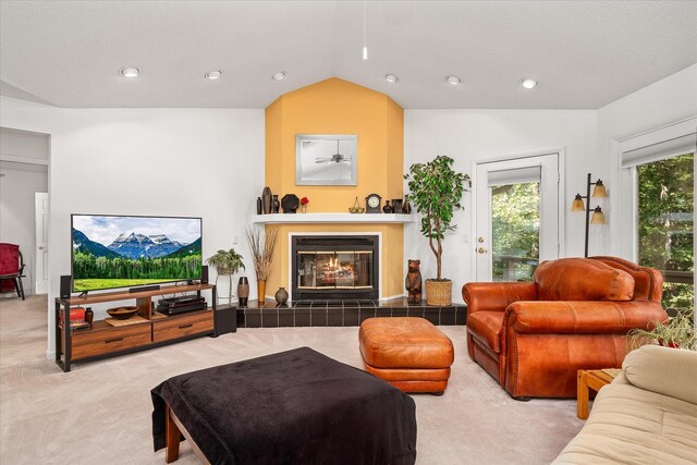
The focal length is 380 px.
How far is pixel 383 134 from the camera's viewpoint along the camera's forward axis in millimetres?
4762

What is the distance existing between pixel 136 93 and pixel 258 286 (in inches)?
95.9

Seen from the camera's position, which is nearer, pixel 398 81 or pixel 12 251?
pixel 398 81

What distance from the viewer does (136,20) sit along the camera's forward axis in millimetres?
2879

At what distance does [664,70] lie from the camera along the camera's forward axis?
3266 millimetres

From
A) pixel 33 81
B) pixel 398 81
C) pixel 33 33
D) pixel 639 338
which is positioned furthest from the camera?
pixel 398 81

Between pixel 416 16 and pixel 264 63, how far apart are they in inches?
62.5

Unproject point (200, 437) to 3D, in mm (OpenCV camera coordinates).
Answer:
(-545, 756, 1414)

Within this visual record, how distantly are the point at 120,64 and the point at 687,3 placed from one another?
436 cm

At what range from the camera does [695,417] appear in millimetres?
1408

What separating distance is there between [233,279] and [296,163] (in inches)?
63.7

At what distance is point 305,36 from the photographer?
12.1 ft

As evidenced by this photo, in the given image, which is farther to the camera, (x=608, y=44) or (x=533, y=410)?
(x=608, y=44)

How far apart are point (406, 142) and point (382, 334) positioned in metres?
3.19

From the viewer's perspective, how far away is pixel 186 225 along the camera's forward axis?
13.3 feet

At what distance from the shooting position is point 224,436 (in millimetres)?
1333

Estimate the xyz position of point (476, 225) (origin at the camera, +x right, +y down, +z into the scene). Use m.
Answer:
(1.64, -0.08, 4.89)

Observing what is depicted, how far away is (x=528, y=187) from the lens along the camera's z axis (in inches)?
183

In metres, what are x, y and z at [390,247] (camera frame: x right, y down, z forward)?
(0.53, 0.19, 4.83)

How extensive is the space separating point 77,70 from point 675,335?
464 centimetres

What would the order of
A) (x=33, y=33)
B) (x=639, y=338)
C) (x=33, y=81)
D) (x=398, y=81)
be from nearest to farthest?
1. (x=639, y=338)
2. (x=33, y=33)
3. (x=33, y=81)
4. (x=398, y=81)

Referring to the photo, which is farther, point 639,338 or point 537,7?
point 537,7

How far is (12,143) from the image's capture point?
466 centimetres
